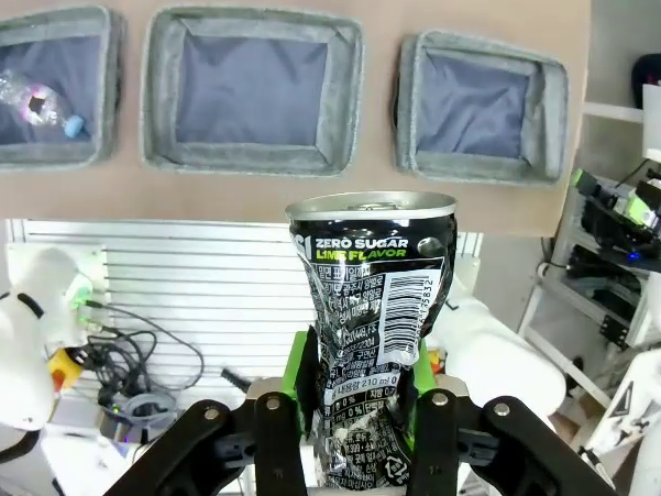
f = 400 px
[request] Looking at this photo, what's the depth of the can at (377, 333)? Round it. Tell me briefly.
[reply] Maybe 0.11 m.
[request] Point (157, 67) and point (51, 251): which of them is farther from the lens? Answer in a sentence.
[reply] Point (51, 251) is the farther one.
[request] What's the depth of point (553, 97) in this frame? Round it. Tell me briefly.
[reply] Around 0.56 m.
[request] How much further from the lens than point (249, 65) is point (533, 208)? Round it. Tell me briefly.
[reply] Approximately 0.19 m.
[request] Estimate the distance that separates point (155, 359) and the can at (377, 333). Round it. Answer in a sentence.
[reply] That's roughly 0.84 m.
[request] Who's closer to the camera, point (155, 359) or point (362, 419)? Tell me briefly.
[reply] Point (362, 419), by the look of it.
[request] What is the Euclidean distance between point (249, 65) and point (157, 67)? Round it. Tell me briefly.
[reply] Best guess: 0.13 m.
